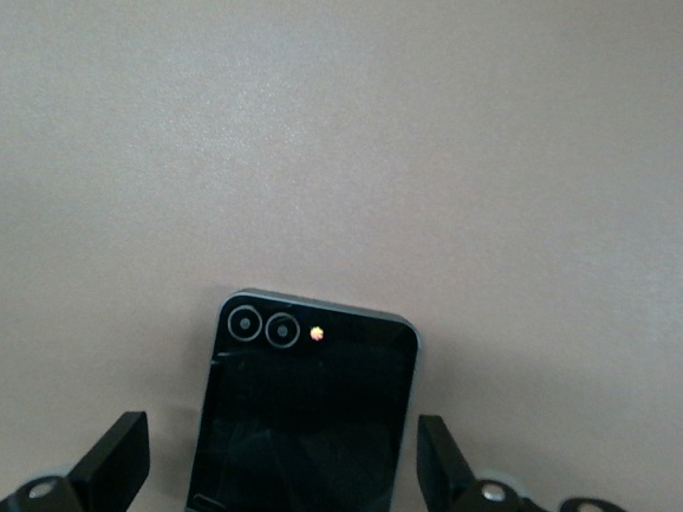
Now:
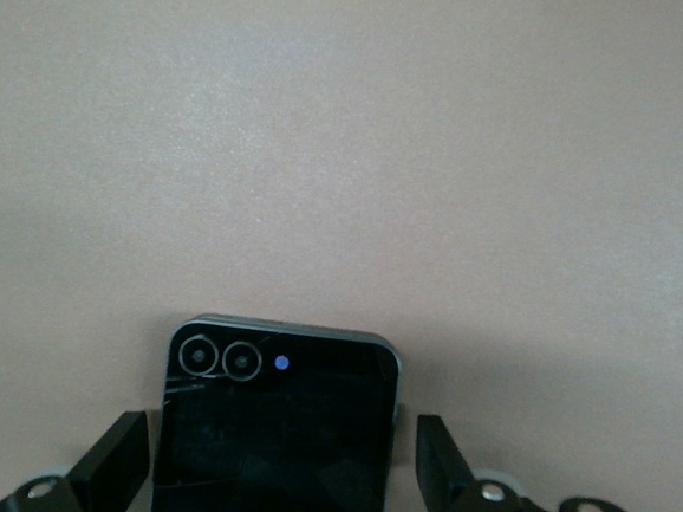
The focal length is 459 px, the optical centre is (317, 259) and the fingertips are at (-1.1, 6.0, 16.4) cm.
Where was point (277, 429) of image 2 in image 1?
[307, 394]
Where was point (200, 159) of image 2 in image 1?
[248, 150]
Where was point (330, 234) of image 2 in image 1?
[360, 224]
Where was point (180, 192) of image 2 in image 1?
[229, 178]
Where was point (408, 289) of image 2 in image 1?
[426, 276]
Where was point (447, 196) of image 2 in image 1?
[465, 196]
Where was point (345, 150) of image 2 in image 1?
[378, 150]
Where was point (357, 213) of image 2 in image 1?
[385, 206]
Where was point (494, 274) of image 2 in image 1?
[503, 267]
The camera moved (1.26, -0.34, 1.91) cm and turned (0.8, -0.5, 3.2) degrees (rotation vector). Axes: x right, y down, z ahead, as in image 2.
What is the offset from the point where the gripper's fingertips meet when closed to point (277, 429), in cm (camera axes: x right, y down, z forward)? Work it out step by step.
Same point in image 1: (307, 394)
Lens distortion: small
With the camera's turn undone = (307, 394) rotated by (-0.8, 0.5, -3.2) degrees = (319, 401)
Parallax in x = 319 − 277 = 42 px
Pixels from centre = 319 − 317 = 2 px
Depth = (focal length × move right − pixels from centre × move ahead) / parallax = (459 × 1.26 − 2 × 1.91) / 42 = (578.34 − 3.82) / 42 = 574.52 / 42 = 13.7 cm
Right of the camera = (x − centre x) × depth / focal length = (277 − 317) × 13.7 / 459 = -1.2 cm
Down from the camera = (y − centre y) × depth / focal length = (429 − 259) × 13.7 / 459 = 5.1 cm
From the fingertips = (right, down, depth) − fingertips = (-1.2, 5.1, 13.7) − (-1.1, 6.0, 16.4) = (-0.1, -0.9, -2.7) cm
Would the fingertips close on that exact spot? maybe
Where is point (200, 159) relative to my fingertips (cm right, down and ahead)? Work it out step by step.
Same point in image 1: (248, 150)
Lens distortion: small
With the camera's turn undone = (248, 150) rotated by (-0.8, 0.5, -3.2) degrees = (247, 161)
Parallax in x = 247 − 200 = 47 px
Pixels from centre = 247 − 317 = -70 px
Depth = (focal length × move right − pixels from centre × move ahead) / parallax = (459 × 1.26 − (-70) × 1.91) / 47 = (578.34 − (-133.7)) / 47 = 712.04 / 47 = 15.1 cm
Right of the camera = (x − centre x) × depth / focal length = (200 − 317) × 15.1 / 459 = -3.8 cm
Down from the camera = (y − centre y) × depth / focal length = (159 − 259) × 15.1 / 459 = -3.3 cm
From the fingertips = (right, down, depth) − fingertips = (-3.8, -3.3, 15.1) − (-1.1, 6.0, 16.4) = (-2.7, -9.3, -1.3) cm
Would the fingertips close on that exact spot? no
